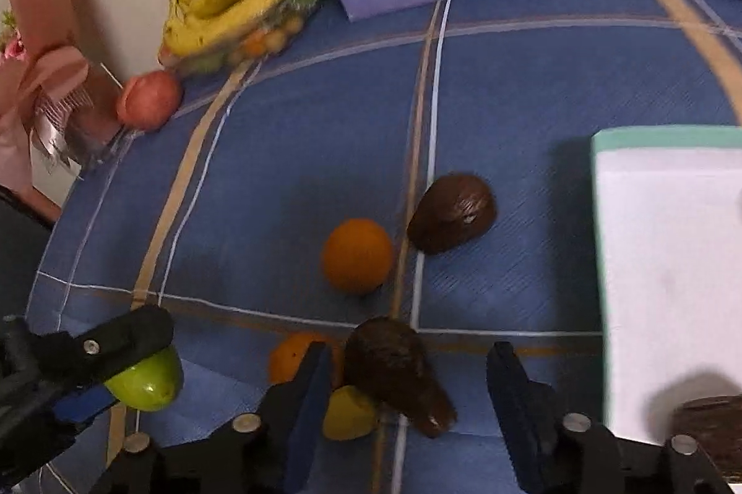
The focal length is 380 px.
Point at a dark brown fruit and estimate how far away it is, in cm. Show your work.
Location: (385, 360)
Opposite edges: (351, 335), (452, 404)
Size in the image = sqrt((452 - 351)**2 + (404 - 335)**2) = 122 px
Physical size ~ 4.9 cm
Depth = focal length * physical size / size in the image = 380 * 4.9 / 122 = 15.3 cm
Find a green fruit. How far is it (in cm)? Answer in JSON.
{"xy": [148, 385], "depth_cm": 11.0}
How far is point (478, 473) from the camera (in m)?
0.134
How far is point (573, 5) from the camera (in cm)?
23.2
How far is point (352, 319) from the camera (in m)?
0.182
